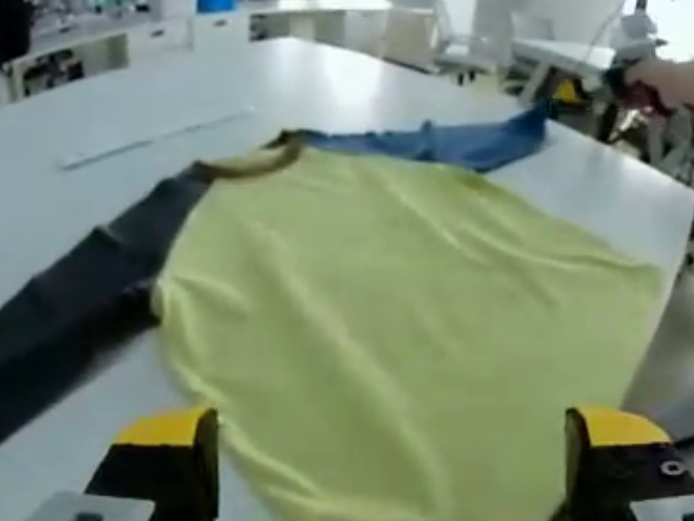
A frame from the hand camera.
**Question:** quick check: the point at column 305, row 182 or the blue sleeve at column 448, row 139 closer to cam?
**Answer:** The point at column 305, row 182

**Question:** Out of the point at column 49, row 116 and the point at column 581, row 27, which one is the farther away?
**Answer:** The point at column 581, row 27

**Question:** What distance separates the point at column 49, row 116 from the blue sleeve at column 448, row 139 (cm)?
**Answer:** 71.8 centimetres

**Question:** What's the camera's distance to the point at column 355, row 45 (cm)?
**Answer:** 291.2 centimetres

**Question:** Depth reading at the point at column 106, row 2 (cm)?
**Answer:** 418.2 centimetres

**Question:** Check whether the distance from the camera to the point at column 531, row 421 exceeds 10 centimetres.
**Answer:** Yes

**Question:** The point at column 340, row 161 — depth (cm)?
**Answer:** 43.0 centimetres

